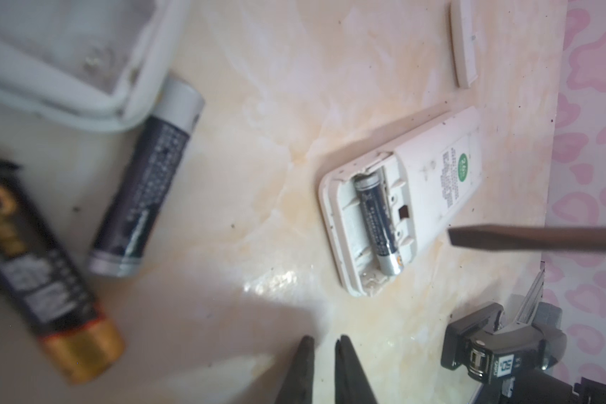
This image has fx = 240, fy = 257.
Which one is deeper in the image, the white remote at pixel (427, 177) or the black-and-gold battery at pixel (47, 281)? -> The white remote
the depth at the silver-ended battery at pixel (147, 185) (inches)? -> 2.0 in
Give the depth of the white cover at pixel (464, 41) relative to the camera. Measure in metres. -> 0.153 m
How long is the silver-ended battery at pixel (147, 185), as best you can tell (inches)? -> 1.7 in
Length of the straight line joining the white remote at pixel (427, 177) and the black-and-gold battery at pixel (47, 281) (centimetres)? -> 12.1 cm
